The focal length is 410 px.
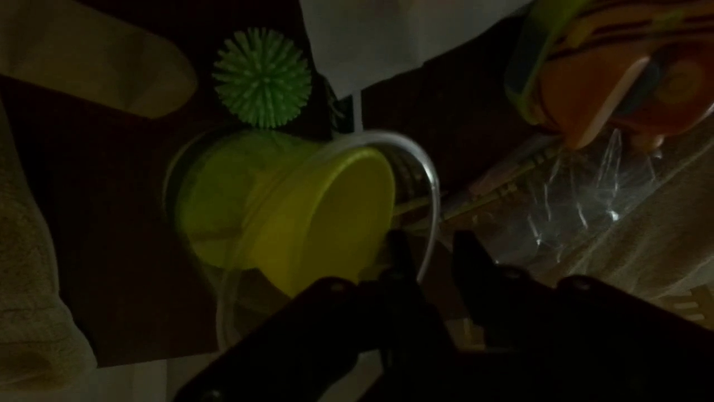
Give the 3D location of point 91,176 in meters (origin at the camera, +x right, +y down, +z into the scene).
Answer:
(-0.133, -0.014, 0.203)

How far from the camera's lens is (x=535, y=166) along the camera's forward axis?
28.8cm

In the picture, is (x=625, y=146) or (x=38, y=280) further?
(x=625, y=146)

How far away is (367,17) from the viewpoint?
0.490ft

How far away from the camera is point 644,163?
10.43 inches

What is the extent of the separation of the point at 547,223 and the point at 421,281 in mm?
153

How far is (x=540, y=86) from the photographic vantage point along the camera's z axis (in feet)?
0.609

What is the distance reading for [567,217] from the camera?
28.1cm

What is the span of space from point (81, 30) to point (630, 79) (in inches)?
8.16

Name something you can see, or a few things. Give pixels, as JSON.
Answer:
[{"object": "clear cup", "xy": [433, 184]}]

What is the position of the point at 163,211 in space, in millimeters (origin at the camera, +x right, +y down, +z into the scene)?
(-113, 4, 235)

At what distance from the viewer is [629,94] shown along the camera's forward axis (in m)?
0.175

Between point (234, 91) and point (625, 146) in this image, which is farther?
point (625, 146)

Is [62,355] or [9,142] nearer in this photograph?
[9,142]

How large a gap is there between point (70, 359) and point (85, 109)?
0.789 ft

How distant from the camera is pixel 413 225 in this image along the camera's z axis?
314 mm

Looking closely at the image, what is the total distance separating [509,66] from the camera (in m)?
0.198

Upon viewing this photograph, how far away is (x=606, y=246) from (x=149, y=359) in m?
0.479
